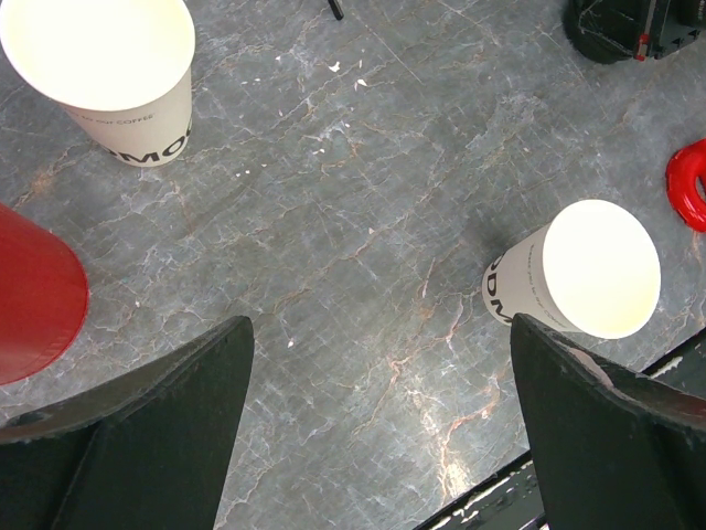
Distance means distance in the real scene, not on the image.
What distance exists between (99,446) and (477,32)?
46.4 centimetres

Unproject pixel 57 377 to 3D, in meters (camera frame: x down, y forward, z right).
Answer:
(0.072, 0.316, -0.188)

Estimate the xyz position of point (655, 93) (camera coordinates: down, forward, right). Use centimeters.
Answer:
(-17.9, 47.2, 31.5)

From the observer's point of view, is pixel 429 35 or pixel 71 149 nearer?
pixel 71 149

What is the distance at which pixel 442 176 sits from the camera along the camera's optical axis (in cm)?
40.1

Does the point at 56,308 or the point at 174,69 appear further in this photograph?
the point at 56,308

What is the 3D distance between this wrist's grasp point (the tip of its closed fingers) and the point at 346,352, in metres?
0.213

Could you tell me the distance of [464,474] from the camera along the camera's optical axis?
0.357 meters

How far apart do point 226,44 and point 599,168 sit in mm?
348

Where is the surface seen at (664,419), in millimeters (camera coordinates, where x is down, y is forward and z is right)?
(23, 68, 47)

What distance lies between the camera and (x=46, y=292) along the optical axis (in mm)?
260

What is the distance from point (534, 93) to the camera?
438 mm

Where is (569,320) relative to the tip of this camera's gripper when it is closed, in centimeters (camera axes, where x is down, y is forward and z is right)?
(1.5, 13.0, 12.2)

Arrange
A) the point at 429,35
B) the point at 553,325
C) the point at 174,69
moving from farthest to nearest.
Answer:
the point at 429,35 > the point at 553,325 > the point at 174,69

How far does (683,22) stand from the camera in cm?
33.4

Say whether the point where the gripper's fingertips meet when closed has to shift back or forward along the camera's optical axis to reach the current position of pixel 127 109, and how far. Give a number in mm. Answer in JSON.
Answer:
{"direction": "forward", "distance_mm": 98}

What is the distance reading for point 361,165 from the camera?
38.7 cm

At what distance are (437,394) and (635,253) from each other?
174 mm

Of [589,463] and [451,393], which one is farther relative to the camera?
[451,393]

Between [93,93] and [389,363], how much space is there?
25.3 cm

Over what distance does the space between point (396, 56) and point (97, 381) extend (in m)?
0.341

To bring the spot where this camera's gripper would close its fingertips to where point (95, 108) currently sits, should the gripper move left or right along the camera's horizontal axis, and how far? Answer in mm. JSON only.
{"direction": "left", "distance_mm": 135}

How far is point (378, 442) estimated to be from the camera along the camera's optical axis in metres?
0.349

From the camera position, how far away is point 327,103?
391mm

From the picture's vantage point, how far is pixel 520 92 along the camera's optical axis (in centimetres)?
43.4

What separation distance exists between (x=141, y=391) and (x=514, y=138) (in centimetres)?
40.6

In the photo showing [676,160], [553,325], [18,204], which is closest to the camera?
[553,325]
